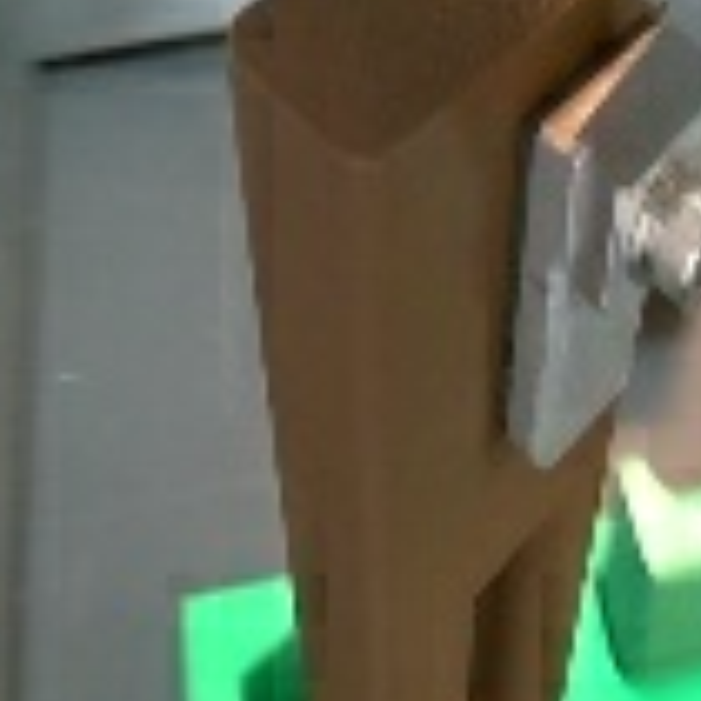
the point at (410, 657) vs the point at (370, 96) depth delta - 0.054 m
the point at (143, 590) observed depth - 0.457 m
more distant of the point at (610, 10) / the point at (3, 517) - the point at (3, 517)
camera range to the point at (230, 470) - 0.489 m
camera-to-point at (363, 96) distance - 0.116 m
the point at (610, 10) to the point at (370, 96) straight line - 0.034 m
